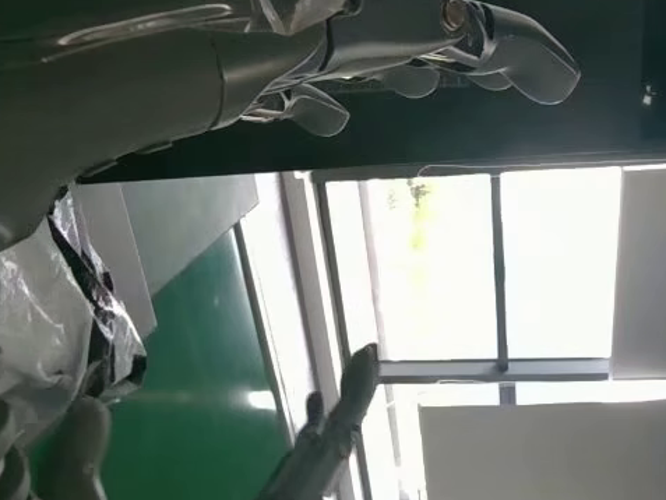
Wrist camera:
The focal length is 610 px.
Please report the distance between the lens and point <494, 349>. Roughly is fine. Answer in a sentence. -> The camera depth at point <494, 349> is 10 feet.
How long would a straight line from point <348, 288> to point <622, 443> be? Roughly is fine. Answer in a sentence. -> Measured in 3D, the distance from point <348, 288> to point <622, 443> is 5 feet.
Point <622, 443> — depth? Roughly is fine. Answer in a sentence. -> The camera depth at point <622, 443> is 9 feet.
Tell me the distance from the camera to point <448, 472>. Roughly is fine. Answer in a sentence. -> Measured from the camera, point <448, 472> is 10 feet away.
Would point <510, 199> be farther from the viewpoint than point <348, 288>? -> no
What depth does the camera see point <561, 300> at? Roughly is fine. Answer in a sentence. -> The estimated depth of point <561, 300> from the camera is 9 feet.
